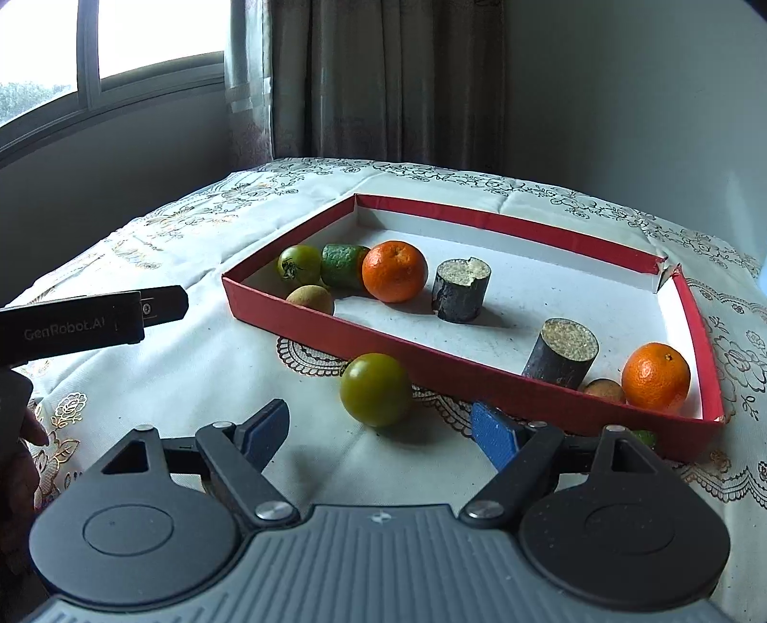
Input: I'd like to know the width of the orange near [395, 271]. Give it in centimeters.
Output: The orange near [395, 271]: about 4.3 centimeters.
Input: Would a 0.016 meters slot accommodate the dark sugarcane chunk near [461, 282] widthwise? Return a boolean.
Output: False
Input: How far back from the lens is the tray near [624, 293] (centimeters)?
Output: About 25.2 centimeters from the camera.
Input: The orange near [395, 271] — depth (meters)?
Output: I'd say 0.225 meters.
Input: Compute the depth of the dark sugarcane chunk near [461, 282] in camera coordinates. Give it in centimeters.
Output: The dark sugarcane chunk near [461, 282] sits about 21.2 centimeters away.
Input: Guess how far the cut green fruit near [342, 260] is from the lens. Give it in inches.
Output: Depth: 9.5 inches.
